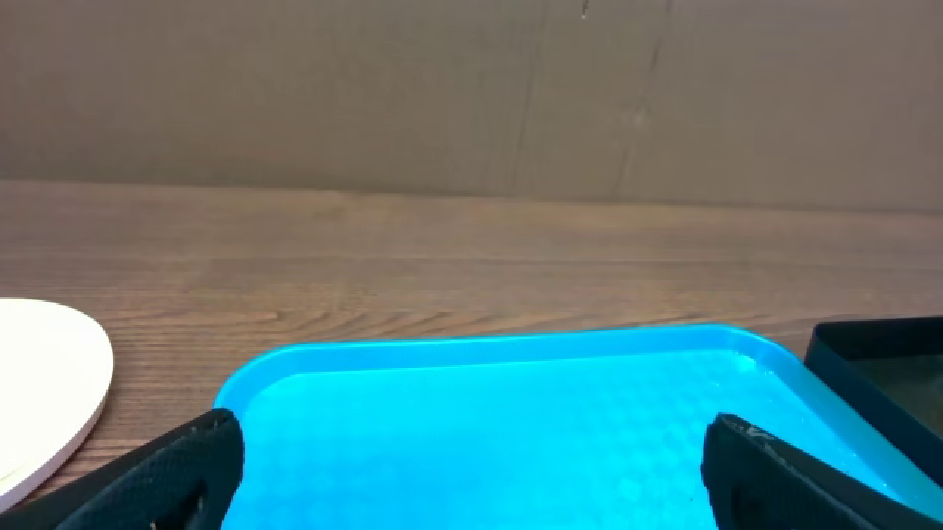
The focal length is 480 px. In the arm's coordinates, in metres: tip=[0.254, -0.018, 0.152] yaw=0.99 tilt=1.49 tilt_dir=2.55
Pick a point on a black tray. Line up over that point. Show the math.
Black tray: pixel (884, 361)
Going straight down, the gripper lands: below the image
Error right in the image ≈ 0.354 m
Error up in the image ≈ 0.231 m
Image right, in the arm's axes = (cos(yaw), sin(yaw)) = (cos(0.99), sin(0.99)) = (0.549, 0.836)
Image up, in the arm's axes = (-sin(yaw), cos(yaw)) = (-0.836, 0.549)
Move = error right × image right + error up × image up = 0.354 × (0.549, 0.836) + 0.231 × (-0.836, 0.549) = (0.001, 0.423) m
Target = tip + move = (0.254, -0.018) + (0.001, 0.423) = (0.255, 0.405) m
Distance to move = √(0.001² + 0.423²) = 0.423 m
Lined up to begin with (within 0.02 m)? 0.423 ≥ 0.02, so no
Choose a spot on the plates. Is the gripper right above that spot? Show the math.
Plates: pixel (44, 384)
Going straight down, the gripper lands: below the image
Error right in the image ≈ -0.241 m
Error up in the image ≈ 0.142 m
Image right, in the arm's axes = (cos(yaw), sin(yaw)) = (cos(0.99), sin(0.99)) = (0.549, 0.836)
Image up, in the arm's axes = (-sin(yaw), cos(yaw)) = (-0.836, 0.549)
Move = error right × image right + error up × image up = -0.241 × (0.549, 0.836) + 0.142 × (-0.836, 0.549) = (-0.251, -0.124) m
Target = tip + move = (0.254, -0.018) + (-0.251, -0.124) = (0.003, -0.142) m
Distance to move = √((-0.251)² + (-0.124)²) = 0.280 m
Lined up (within 0.02 m)? 0.280 ≥ 0.02, so no
